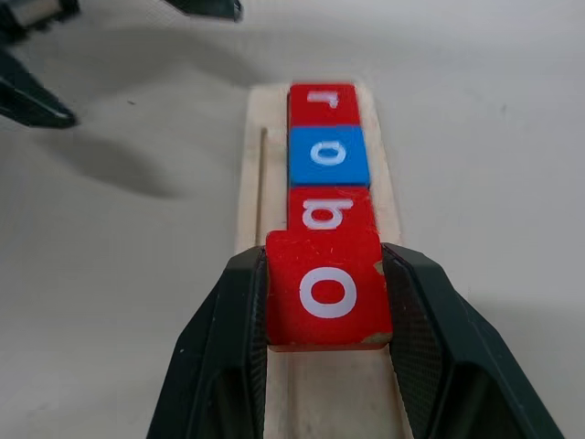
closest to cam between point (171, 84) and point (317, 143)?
Point (317, 143)
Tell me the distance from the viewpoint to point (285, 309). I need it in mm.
Roughly 89 mm
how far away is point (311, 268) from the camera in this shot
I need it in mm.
Roughly 92 mm
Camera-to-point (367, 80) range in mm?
Roughly 186 mm
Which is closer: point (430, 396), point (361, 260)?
Point (430, 396)
